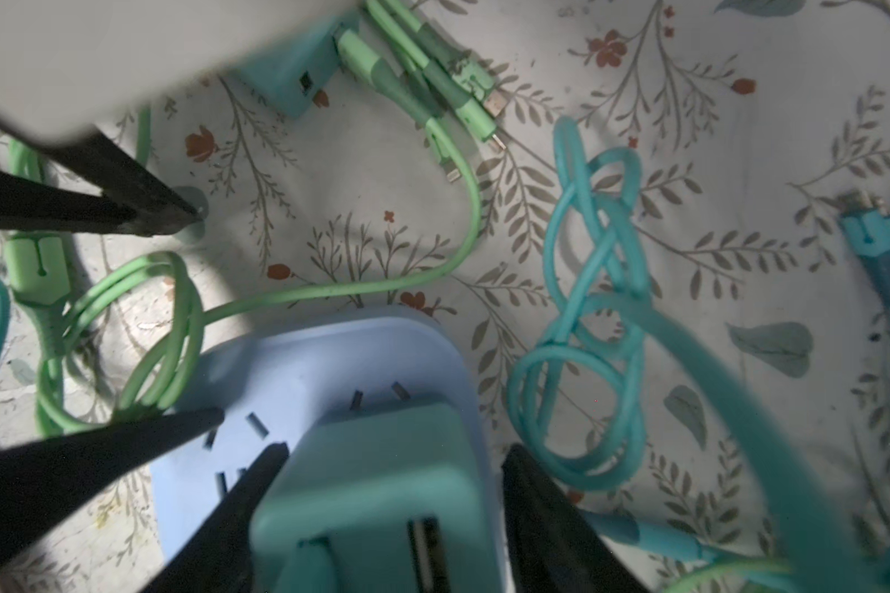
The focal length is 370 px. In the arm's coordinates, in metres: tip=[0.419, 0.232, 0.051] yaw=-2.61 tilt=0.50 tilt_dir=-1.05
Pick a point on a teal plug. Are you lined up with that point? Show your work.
Teal plug: at (372, 492)
Where the gripper would land: (393, 464)
Offset right in the picture ≈ -0.004 m
Offset up in the picture ≈ 0.011 m, after correcting for the viewing angle (in raw pixels, the point is below the landing spot)
Picture right, in the arm's axes = (cos(yaw), sin(yaw)) = (cos(-2.61), sin(-2.61)) = (-0.862, -0.507)
Picture up, in the arm's axes = (-sin(yaw), cos(yaw)) = (0.507, -0.862)
Move = offset right × picture right + offset up × picture up = -0.004 × (-0.862, -0.507) + 0.011 × (0.507, -0.862) = (0.009, -0.007) m
New position = tip + move = (0.419, 0.232) + (0.009, -0.007) = (0.428, 0.225) m
Distance to move = √(0.009² + (-0.007)²) = 0.011 m
Lined up (within 0.02 m)? 0.011 < 0.02, so yes
